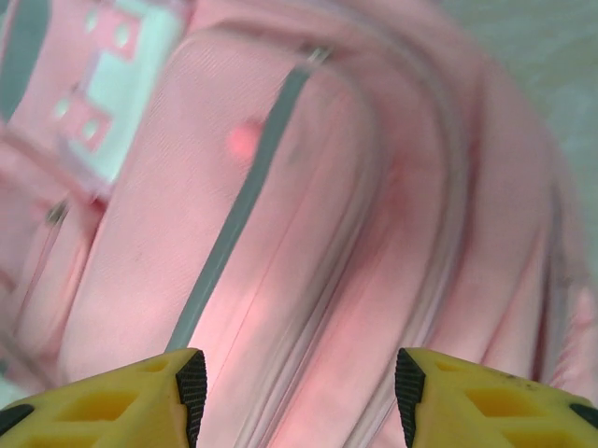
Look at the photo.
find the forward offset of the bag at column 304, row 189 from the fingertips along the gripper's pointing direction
0.074 m

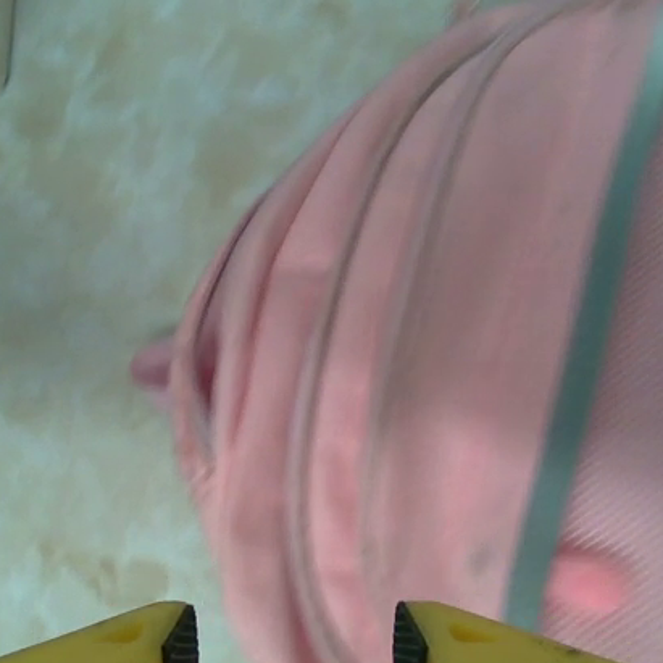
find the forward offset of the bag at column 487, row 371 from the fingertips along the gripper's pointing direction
0.105 m

